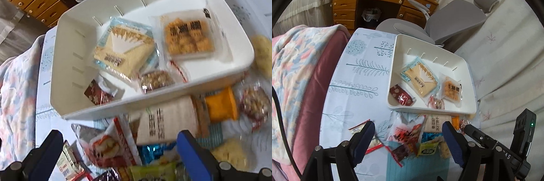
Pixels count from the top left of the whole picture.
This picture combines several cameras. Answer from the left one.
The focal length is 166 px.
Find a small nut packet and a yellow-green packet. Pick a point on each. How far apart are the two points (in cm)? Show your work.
Small nut packet: pixel (155, 80), depth: about 23.8 cm
Yellow-green packet: pixel (153, 178), depth: about 20.9 cm
Gap in the image plane: about 14.2 cm
Depth gap = 23.8 - 20.9 = 2.9 cm
Straight-line distance = sqrt(gap in the image plane^2 + depth gap^2) = sqrt(14.2^2 + 2.9^2) = 14.5 cm
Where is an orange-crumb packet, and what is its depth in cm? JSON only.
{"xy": [189, 35], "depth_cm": 22.5}
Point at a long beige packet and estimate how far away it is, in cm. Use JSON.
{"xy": [162, 119], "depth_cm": 22.1}
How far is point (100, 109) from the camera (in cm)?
21.0
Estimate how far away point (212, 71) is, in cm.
22.9
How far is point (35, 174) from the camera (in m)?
0.069
